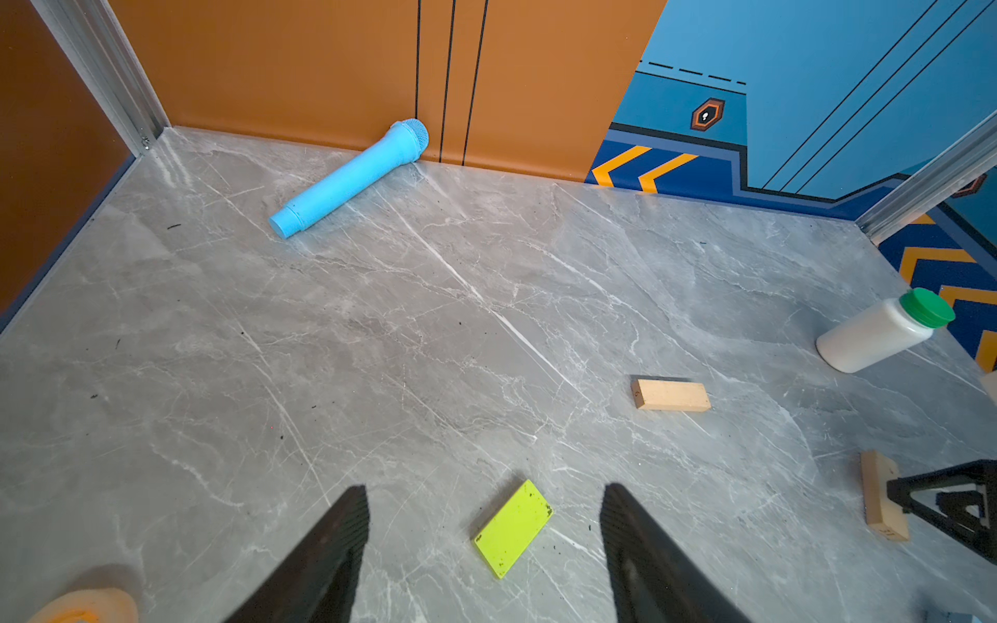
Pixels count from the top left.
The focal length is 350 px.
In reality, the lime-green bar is 3.2cm wide.
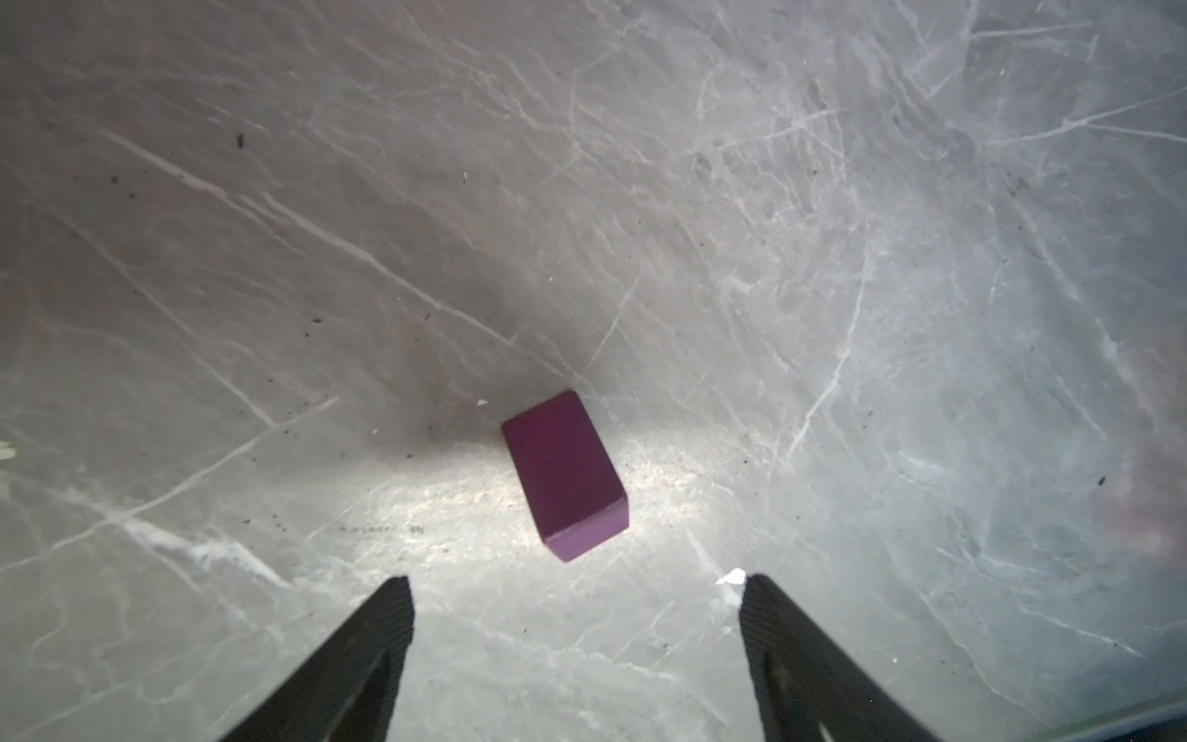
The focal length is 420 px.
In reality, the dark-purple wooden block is 2.9cm wide.
